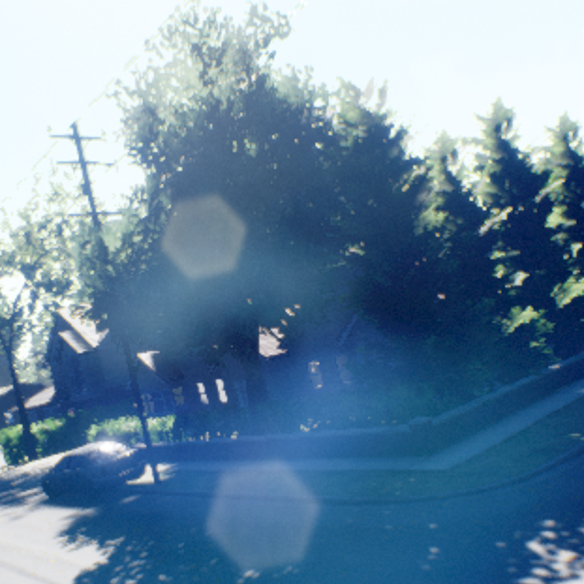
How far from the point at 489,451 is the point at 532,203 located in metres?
12.8

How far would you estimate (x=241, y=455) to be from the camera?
66.0 feet

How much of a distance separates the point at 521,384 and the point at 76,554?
45.3 ft

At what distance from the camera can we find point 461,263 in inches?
822

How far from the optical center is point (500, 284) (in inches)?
821

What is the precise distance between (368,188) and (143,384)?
2719 cm

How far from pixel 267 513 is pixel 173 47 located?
12.9 meters

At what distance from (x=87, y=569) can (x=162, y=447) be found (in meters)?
12.3

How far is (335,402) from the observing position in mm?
17784

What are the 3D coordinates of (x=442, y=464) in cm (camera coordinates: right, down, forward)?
(336, 400, 1377)

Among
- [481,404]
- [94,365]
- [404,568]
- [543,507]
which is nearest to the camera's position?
[404,568]

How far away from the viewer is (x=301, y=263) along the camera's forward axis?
20013 millimetres

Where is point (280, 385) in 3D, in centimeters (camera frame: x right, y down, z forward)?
(-72, 517, 3198)

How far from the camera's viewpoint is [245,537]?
37.7ft

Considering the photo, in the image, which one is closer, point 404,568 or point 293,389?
point 404,568

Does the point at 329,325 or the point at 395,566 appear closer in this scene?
the point at 395,566

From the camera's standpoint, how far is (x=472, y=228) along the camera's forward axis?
21703 millimetres

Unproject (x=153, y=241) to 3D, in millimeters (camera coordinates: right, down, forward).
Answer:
(-4311, -1468, 18264)

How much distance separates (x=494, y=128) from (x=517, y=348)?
30.0 feet

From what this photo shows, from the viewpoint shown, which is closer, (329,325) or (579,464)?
(579,464)

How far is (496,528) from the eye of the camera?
30.9ft

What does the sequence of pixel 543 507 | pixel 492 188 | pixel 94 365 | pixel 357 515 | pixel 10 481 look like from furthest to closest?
pixel 94 365
pixel 10 481
pixel 492 188
pixel 357 515
pixel 543 507

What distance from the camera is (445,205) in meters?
21.4
